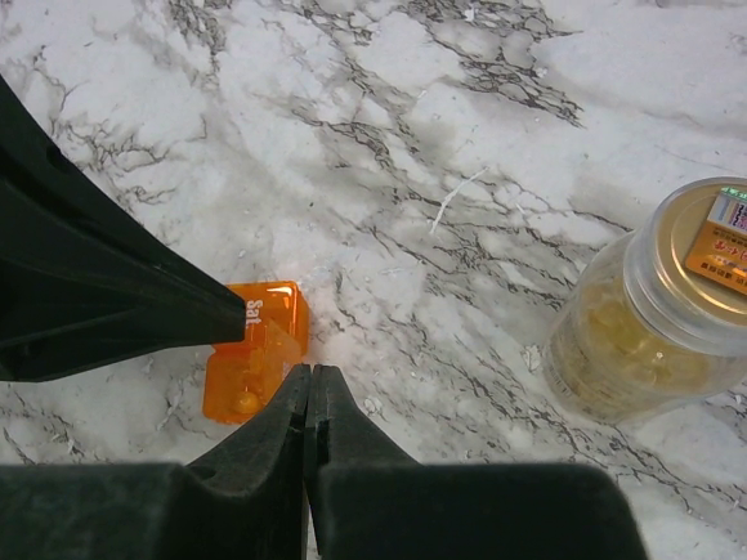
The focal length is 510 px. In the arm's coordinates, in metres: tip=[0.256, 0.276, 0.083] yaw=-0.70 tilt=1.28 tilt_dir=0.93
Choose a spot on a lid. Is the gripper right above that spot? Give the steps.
Lid: pixel (697, 312)
Where the gripper would land: (352, 415)
Gap right in the picture ≈ 0.090 m
Gap up in the picture ≈ 0.000 m
Picture right, in the arm's axes = (cos(yaw), sin(yaw)) = (cos(-0.70), sin(-0.70)) = (0.765, -0.644)
Picture up, in the arm's axes = (-sin(yaw), cos(yaw)) = (0.644, 0.765)
Move = gap right · picture right + gap up · picture up = 0.090 · (0.765, -0.644) + 0.000 · (0.644, 0.765) = (0.069, -0.058) m
Target = tip + move = (0.256, 0.276) + (0.069, -0.058) = (0.325, 0.218) m
Length of the move = √(0.069² + (-0.058)²) = 0.090 m
Lined up (within 0.02 m)? 0.090 ≥ 0.02, so no
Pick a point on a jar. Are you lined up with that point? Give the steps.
Jar: pixel (648, 340)
Where the gripper would land: (352, 415)
Gap right in the picture ≈ 0.088 m
Gap up in the picture ≈ 0.001 m
Picture right, in the arm's axes = (cos(yaw), sin(yaw)) = (cos(-0.70), sin(-0.70)) = (0.765, -0.644)
Picture up, in the arm's axes = (-sin(yaw), cos(yaw)) = (0.644, 0.765)
Move = gap right · picture right + gap up · picture up = 0.088 · (0.765, -0.644) + 0.001 · (0.644, 0.765) = (0.068, -0.056) m
Target = tip + move = (0.256, 0.276) + (0.068, -0.056) = (0.324, 0.220) m
Length of the move = √(0.068² + (-0.056)²) = 0.088 m
Lined up (within 0.02 m)? 0.088 ≥ 0.02, so no
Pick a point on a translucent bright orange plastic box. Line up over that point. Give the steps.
Translucent bright orange plastic box: pixel (247, 370)
Where the gripper would land: (352, 415)
Gap right in the picture ≈ -0.038 m
Gap up in the picture ≈ 0.017 m
Picture right, in the arm's axes = (cos(yaw), sin(yaw)) = (cos(-0.70), sin(-0.70)) = (0.765, -0.644)
Picture up, in the arm's axes = (-sin(yaw), cos(yaw)) = (0.644, 0.765)
Move = gap right · picture right + gap up · picture up = -0.038 · (0.765, -0.644) + 0.017 · (0.644, 0.765) = (-0.018, 0.037) m
Target = tip + move = (0.256, 0.276) + (-0.018, 0.037) = (0.238, 0.313) m
Length of the move = √((-0.018)² + 0.037²) = 0.041 m
Lined up before moving (within 0.02 m)? 0.041 ≥ 0.02, so no
